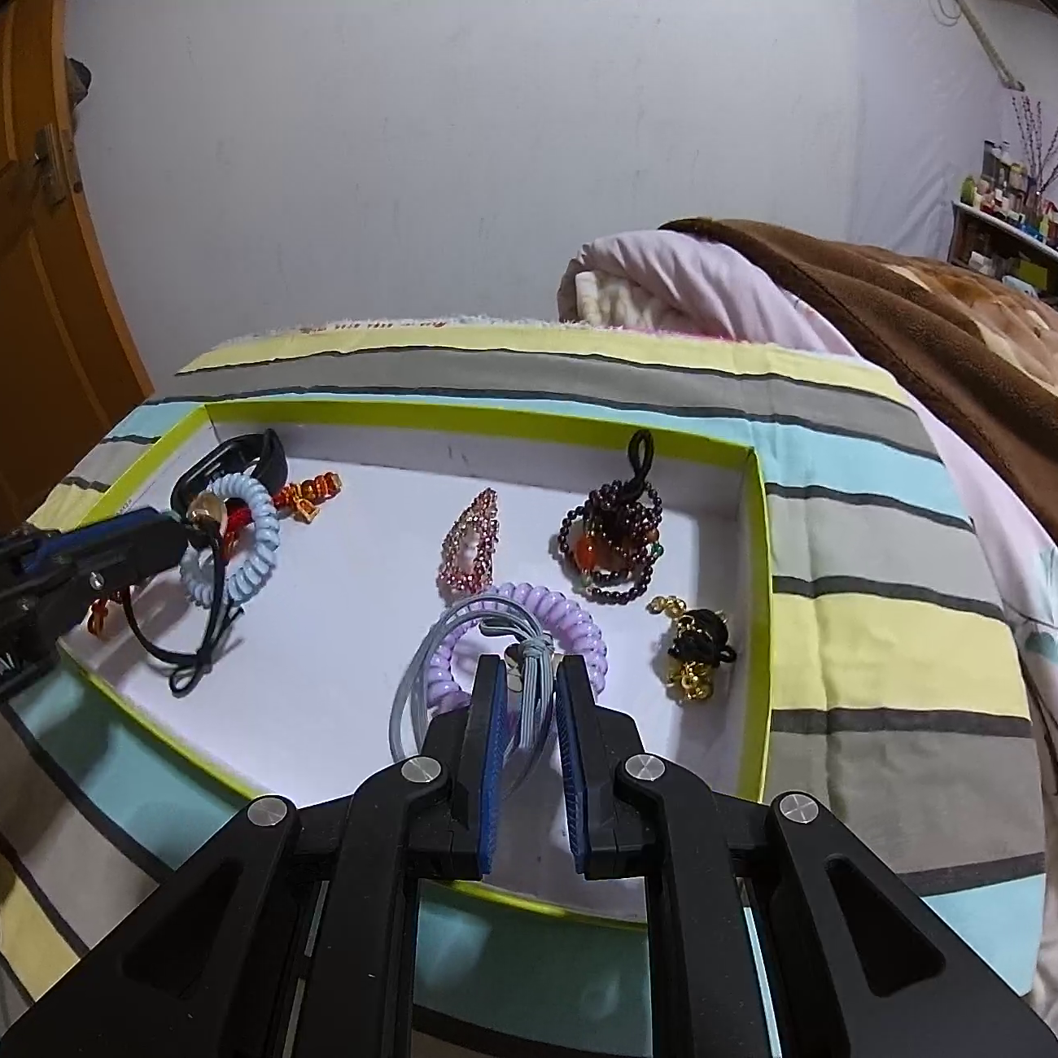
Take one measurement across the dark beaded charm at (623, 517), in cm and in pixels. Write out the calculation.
Actual span ≈ 3.0 cm
Edge pixels: (592, 491), (662, 550)
Apparent span = √((662 − 592)² + (550 − 491)²) = 92 px
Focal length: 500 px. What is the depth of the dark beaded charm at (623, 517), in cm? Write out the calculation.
Distance = focal length × actual span / apparent span = 500 × 3.0 / 92 = 16.3 cm
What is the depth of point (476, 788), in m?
0.073
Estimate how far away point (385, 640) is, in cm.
15.4
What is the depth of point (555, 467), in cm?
19.0
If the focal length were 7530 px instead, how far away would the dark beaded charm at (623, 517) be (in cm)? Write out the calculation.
Distance = focal length × actual span / apparent span = 7530 × 3.0 / 92 = 245.5 cm
